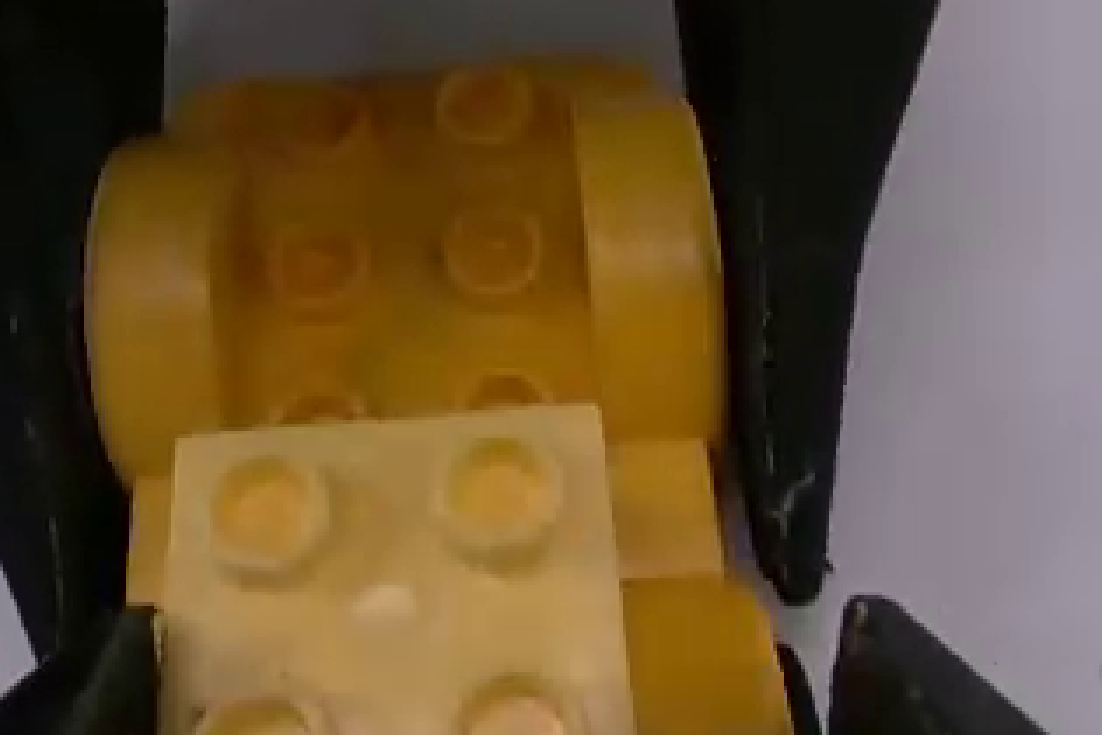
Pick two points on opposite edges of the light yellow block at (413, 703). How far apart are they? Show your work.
Physical size ≈ 3.1 cm
Endpoints: (162, 703), (631, 703)
Apparent size = 631 − 162 = 469 px
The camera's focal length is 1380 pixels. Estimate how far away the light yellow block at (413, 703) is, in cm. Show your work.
Depth = focal length × physical size / apparent size = 1380 × 3.1 / 469 = 9.1 cm
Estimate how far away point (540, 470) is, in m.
0.10
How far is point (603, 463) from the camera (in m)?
0.10
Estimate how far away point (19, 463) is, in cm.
11.4
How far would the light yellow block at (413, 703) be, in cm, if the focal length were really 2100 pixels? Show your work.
Depth = focal length × physical size / apparent size = 2100 × 3.1 / 469 = 13.9 cm
